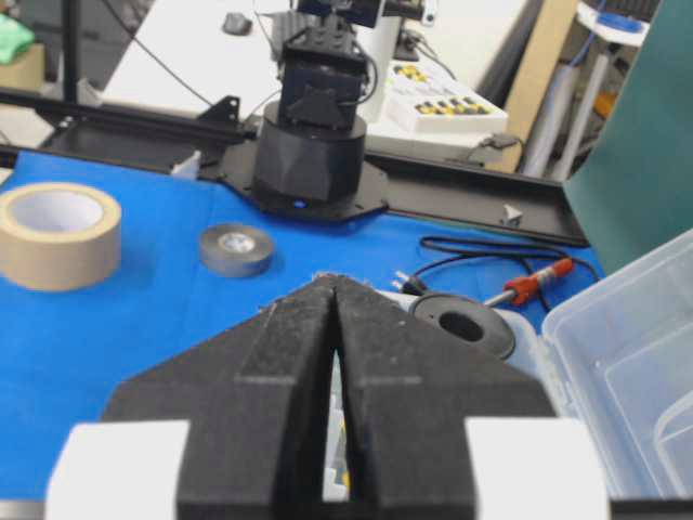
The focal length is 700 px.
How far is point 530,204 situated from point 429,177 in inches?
5.45

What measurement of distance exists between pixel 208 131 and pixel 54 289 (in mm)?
417

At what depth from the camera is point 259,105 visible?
1.12m

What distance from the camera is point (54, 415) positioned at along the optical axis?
50.6 cm

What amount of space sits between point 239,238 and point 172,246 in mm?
70

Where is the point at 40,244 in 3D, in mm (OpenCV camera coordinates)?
(-258, -22, 602)

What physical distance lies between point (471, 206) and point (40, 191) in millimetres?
506

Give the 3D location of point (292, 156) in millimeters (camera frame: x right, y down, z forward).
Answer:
(-55, -126, 783)

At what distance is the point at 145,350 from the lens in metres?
0.58

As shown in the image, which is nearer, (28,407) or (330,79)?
(28,407)

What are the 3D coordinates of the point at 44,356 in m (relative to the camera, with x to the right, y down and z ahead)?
(-0.235, 0.069, 0.557)

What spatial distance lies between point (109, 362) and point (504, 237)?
1.553 ft

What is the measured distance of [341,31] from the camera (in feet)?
2.38

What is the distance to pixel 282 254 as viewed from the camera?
733 mm

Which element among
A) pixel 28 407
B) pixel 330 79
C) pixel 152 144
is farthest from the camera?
pixel 152 144

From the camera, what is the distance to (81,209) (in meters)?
0.67

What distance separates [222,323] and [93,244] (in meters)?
0.14

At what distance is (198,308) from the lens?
0.64 meters

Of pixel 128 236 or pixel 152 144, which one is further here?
pixel 152 144

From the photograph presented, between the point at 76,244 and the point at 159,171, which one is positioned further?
the point at 159,171

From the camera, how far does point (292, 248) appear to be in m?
0.75

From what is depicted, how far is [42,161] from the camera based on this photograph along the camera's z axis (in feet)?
2.81

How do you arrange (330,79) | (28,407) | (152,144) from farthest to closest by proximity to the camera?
1. (152,144)
2. (330,79)
3. (28,407)
